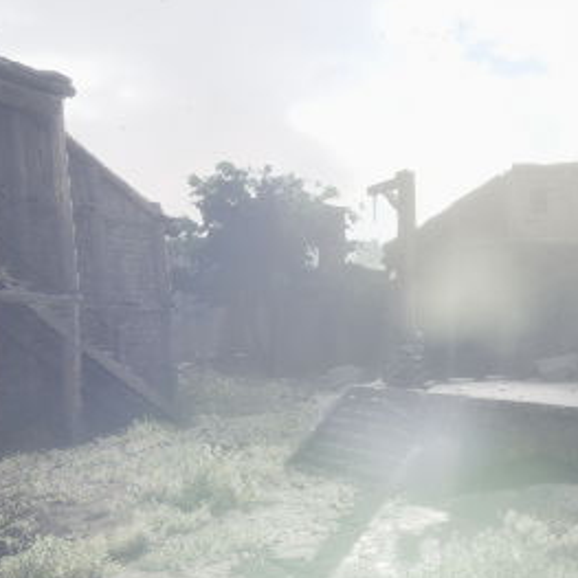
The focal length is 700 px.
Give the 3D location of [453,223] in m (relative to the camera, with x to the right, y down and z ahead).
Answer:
(7.29, -2.82, 30.17)

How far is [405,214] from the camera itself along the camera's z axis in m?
15.4

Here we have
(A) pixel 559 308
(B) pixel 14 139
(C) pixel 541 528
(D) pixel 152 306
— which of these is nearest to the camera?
(C) pixel 541 528

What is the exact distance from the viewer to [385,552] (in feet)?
27.8

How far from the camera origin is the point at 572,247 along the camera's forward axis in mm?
27788

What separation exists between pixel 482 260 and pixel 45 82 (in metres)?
19.6

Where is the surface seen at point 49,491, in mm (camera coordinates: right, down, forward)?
(-4034, 3621, 13244)

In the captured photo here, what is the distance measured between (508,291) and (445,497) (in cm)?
1900

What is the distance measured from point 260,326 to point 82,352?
81.8 feet

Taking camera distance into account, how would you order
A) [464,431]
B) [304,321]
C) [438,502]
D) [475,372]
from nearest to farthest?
1. [438,502]
2. [464,431]
3. [475,372]
4. [304,321]

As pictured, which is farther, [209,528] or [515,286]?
[515,286]

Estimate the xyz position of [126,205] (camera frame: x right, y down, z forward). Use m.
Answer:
(-4.92, -2.55, 24.87)

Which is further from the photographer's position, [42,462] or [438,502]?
[42,462]

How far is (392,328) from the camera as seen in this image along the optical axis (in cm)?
3076

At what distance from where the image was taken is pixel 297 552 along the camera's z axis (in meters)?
8.74

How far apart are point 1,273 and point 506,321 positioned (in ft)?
62.6

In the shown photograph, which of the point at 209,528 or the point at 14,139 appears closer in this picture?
the point at 209,528

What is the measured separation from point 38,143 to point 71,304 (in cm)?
533

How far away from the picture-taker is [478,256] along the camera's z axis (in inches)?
1267

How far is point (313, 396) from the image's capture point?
2786cm

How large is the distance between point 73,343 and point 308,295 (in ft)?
62.7

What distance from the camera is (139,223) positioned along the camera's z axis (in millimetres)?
25045

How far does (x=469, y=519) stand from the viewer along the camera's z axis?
9.75 meters
